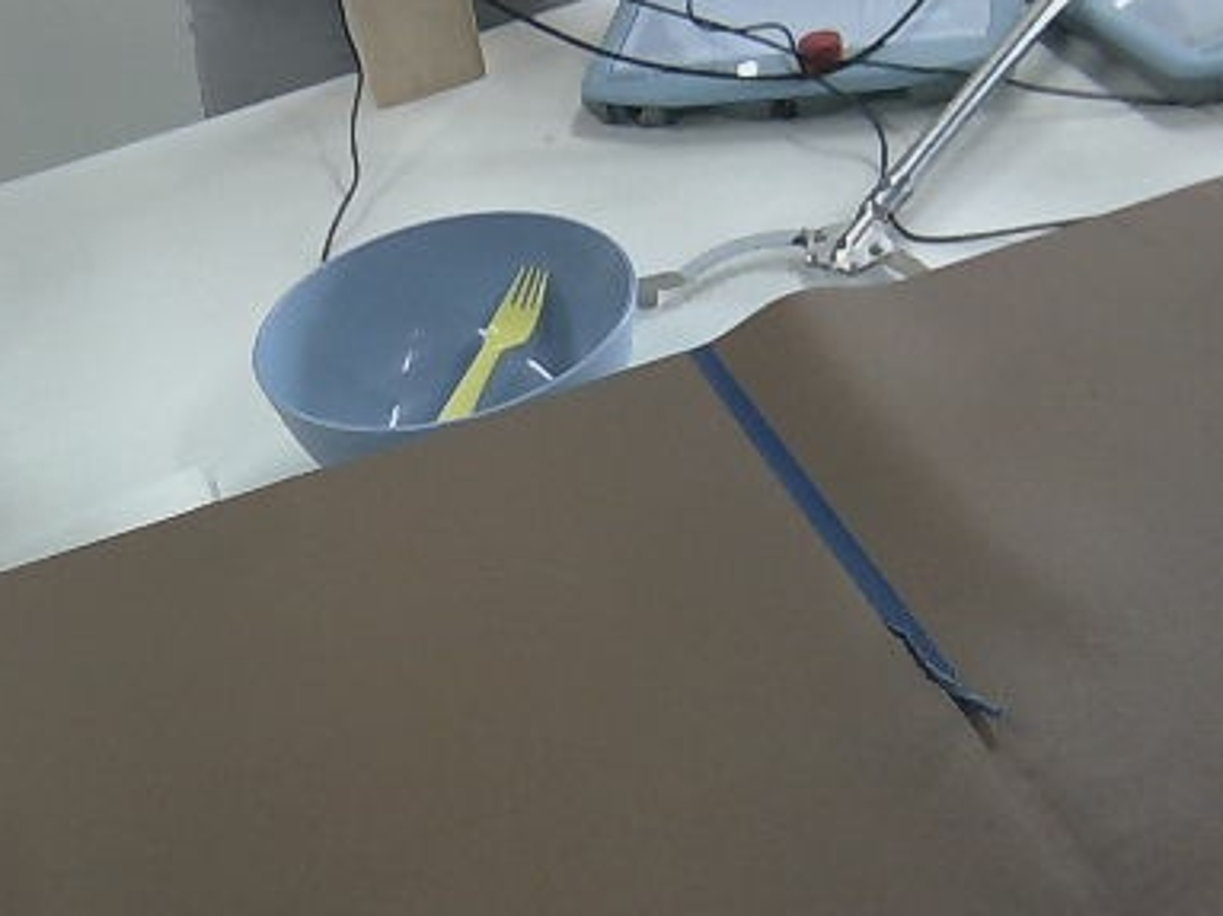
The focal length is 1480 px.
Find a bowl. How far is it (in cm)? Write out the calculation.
Pixel: (368, 343)
Edge pixels: (260, 384), (626, 261)
Size in pixels = sqrt((626 - 260)**2 + (384 - 261)**2) = 386 px
Physical size ~ 19.4 cm
Distance from the camera = focal length * physical size / size in pixels = 1480 * 19.4 / 386 = 74.4 cm
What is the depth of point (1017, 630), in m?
0.49
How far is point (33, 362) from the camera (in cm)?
99.3
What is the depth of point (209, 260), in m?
1.04
